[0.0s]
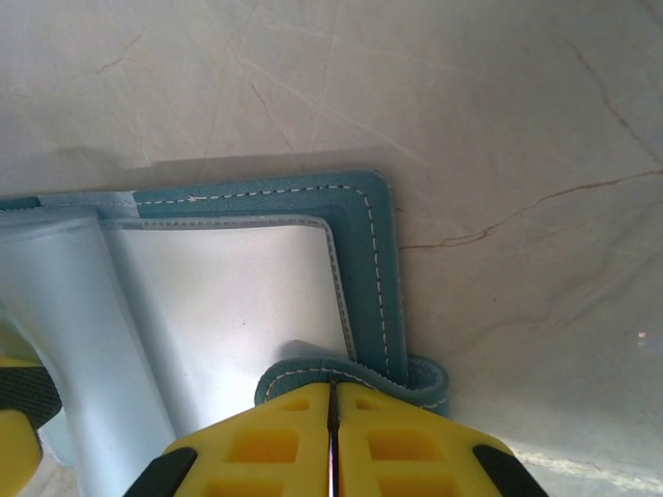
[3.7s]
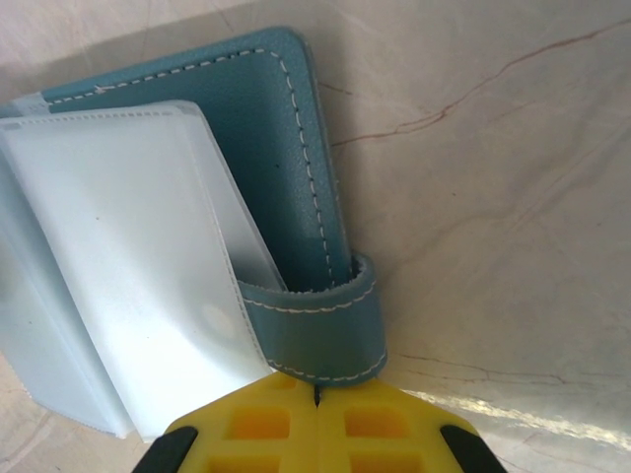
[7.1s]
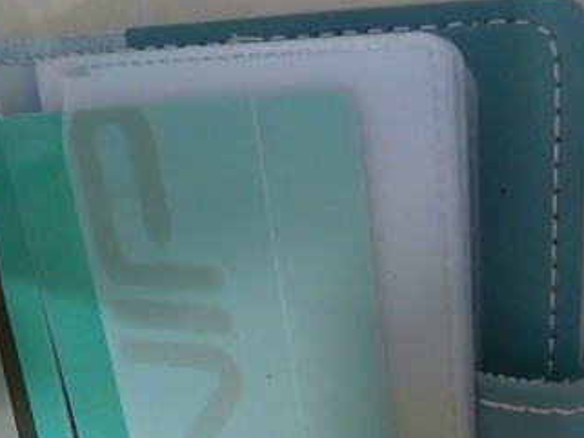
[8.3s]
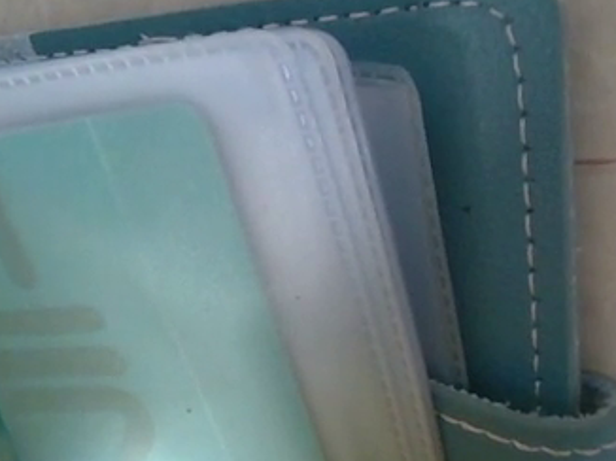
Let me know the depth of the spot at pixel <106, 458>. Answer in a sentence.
I'd estimate 95 millimetres.
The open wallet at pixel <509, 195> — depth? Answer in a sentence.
I'd say 67 millimetres.
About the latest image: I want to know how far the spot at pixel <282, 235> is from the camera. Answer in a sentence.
The depth is 72 millimetres.
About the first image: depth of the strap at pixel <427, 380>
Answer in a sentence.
I'd say 86 millimetres.
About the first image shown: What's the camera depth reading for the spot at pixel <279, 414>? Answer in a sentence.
I'd estimate 73 millimetres.
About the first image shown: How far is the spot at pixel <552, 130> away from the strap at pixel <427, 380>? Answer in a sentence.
That's roughly 54 millimetres.
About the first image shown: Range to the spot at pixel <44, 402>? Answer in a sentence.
Its depth is about 122 millimetres.
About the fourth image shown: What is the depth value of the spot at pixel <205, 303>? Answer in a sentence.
The camera is 78 millimetres from the spot at pixel <205, 303>.
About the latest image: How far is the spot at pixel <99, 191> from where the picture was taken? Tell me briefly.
Looks like 78 millimetres.
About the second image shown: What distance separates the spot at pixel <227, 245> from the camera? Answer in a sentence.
It's about 73 millimetres away.
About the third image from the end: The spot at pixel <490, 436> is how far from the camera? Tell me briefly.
Approximately 85 millimetres.
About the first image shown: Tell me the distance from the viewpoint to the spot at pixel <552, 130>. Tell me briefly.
Close to 63 millimetres.
